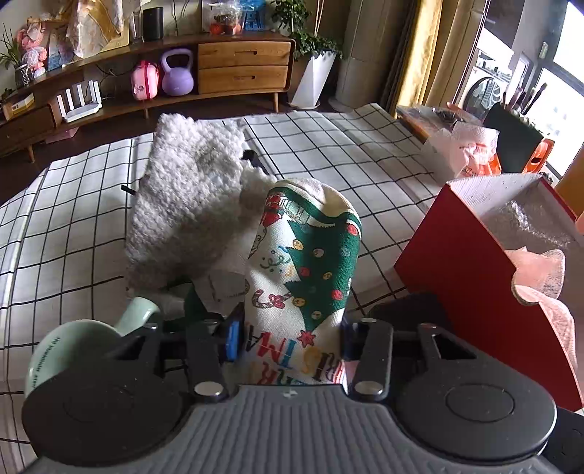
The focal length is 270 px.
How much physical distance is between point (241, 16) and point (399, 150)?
4.313 feet

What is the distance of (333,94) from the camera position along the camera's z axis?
169.3cm

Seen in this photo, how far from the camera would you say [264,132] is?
39.8cm

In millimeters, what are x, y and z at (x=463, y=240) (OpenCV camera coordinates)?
(129, -1, 175)

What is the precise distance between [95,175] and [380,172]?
1.294 ft

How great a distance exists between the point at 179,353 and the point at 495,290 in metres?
0.196

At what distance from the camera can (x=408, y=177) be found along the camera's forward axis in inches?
14.19

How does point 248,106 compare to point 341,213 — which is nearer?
point 341,213

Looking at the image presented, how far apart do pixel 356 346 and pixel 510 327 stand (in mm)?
137

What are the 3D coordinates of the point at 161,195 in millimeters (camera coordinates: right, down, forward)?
(-88, -33, 174)

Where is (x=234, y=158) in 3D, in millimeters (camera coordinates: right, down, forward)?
(-39, -60, 187)

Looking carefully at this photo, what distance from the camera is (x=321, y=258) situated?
0.418 feet

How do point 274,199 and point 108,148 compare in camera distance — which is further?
point 108,148

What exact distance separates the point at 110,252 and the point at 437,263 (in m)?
0.301

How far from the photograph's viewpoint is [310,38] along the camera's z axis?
3.961ft

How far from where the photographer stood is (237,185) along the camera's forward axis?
0.632ft

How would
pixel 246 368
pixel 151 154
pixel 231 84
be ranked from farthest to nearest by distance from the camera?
pixel 231 84, pixel 151 154, pixel 246 368

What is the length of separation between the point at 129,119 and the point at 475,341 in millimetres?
1790

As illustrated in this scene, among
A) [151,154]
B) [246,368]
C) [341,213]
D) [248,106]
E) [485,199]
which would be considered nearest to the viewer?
[246,368]

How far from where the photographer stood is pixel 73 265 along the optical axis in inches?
8.30

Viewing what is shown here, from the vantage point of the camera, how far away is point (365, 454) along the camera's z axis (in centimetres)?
4.0

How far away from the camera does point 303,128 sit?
1.358ft

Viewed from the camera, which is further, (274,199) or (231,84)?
(231,84)
